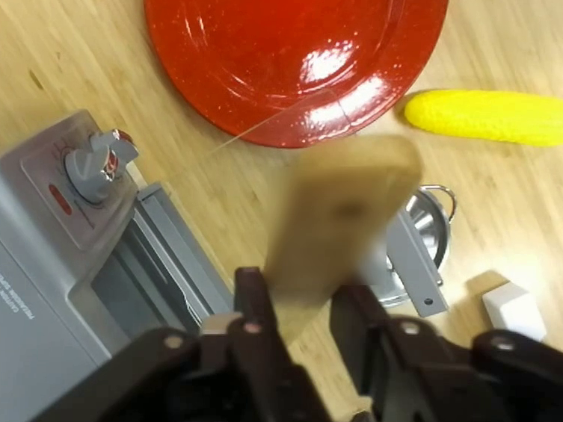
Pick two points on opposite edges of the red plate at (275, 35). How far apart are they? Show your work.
Real span: about 23.6 cm
Edges: (158, 57), (428, 57)
Apparent span = 428 - 158 = 270 px
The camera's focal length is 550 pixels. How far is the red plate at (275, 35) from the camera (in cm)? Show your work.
Depth = focal length * real span / apparent span = 550 * 23.6 / 270 = 48.1 cm
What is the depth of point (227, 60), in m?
0.493
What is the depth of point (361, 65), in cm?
49.5
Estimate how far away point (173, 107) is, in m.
0.507
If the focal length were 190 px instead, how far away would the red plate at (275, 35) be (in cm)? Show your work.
Depth = focal length * real span / apparent span = 190 * 23.6 / 270 = 16.6 cm
